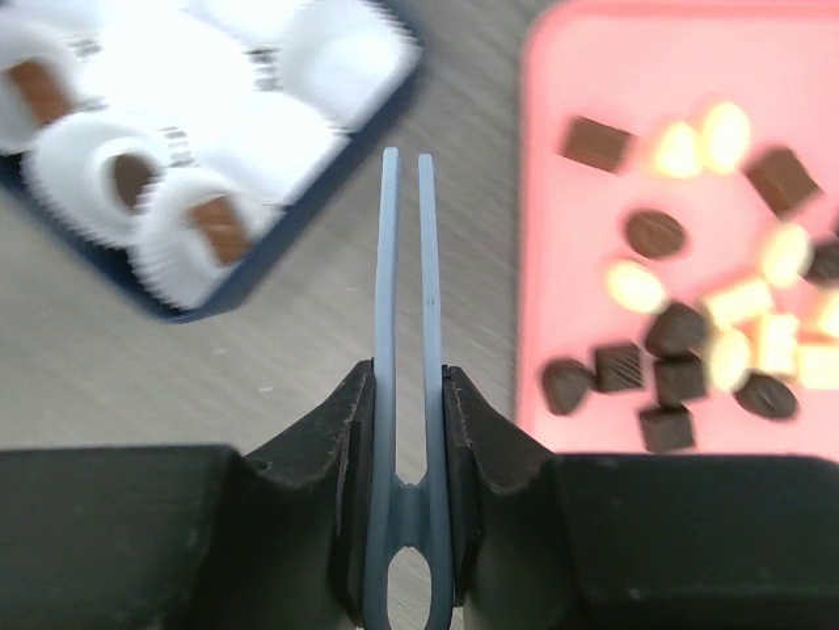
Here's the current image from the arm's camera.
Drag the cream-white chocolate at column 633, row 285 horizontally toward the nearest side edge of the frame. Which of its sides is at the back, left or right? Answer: left
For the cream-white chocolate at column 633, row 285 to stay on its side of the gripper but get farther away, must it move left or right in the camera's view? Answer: right
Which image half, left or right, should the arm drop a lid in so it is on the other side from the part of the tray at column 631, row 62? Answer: left
